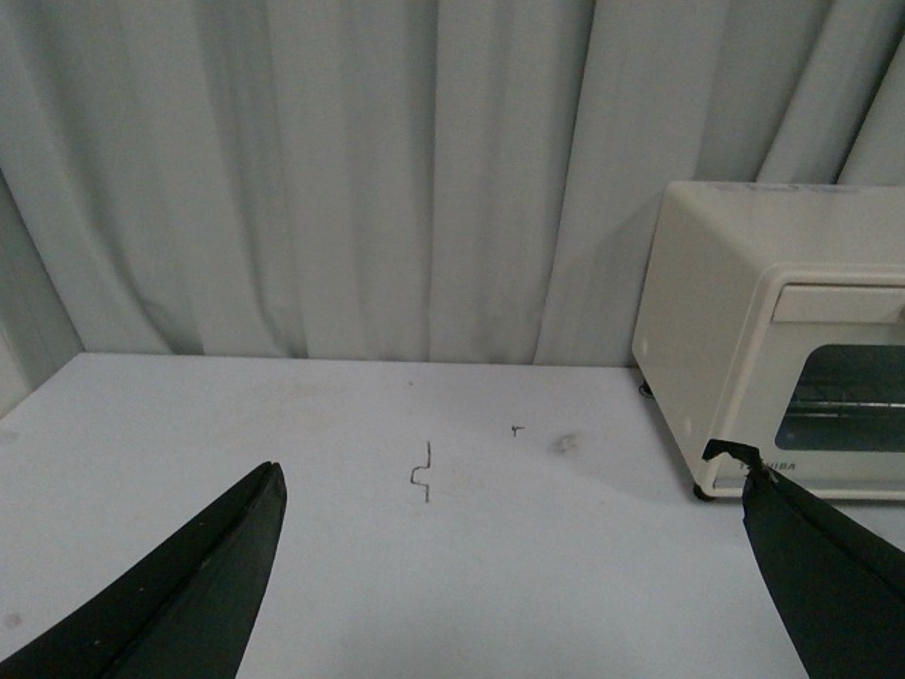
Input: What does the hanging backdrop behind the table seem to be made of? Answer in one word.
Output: Fabric
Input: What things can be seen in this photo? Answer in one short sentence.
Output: A white toaster oven, a white tabletop, pale curtains and two dark gripper fingers.
Input: Must the end effector translate rightward to align with the oven at pixel (x=771, y=355)? True or false?
Output: true
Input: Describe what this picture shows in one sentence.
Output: A robot's dark gripper fingers reach over a mostly empty white table with a white toaster oven on the right and pale grey curtains behind it.
Input: Along the gripper's pointing direction, would the oven at pixel (x=771, y=355) lie beyond a 20 inches advance? True or false?
Output: false
